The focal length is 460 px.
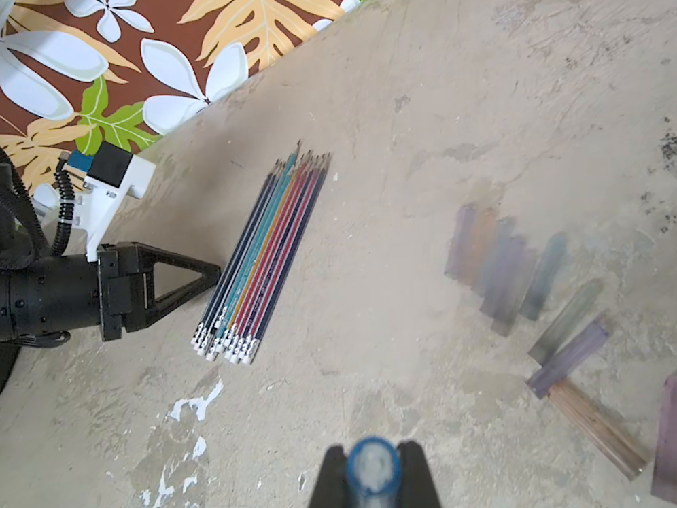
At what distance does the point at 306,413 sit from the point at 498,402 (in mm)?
137

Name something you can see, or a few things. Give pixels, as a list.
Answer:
- clear tube-shaped protective cover [372, 487]

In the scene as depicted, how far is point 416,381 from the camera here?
0.937ft

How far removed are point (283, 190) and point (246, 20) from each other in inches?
10.62

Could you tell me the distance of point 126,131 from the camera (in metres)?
0.757

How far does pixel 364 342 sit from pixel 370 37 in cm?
31.0

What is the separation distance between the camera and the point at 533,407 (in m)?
0.239

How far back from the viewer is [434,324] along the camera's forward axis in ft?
0.959

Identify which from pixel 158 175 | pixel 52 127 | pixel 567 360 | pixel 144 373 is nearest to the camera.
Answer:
pixel 567 360

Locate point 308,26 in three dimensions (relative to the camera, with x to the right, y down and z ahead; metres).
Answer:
(-0.037, -0.279, 0.581)

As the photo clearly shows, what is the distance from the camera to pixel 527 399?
24.2cm

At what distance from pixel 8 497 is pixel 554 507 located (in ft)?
1.862

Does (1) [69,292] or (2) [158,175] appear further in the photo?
(2) [158,175]

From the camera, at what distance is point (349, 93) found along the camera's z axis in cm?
45.0

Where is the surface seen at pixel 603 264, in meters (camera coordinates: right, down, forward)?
(0.145, 0.005, 0.242)

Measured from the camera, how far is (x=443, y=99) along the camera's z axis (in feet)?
1.199

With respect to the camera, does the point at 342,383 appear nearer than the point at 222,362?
Yes

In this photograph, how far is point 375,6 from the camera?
1.598 feet
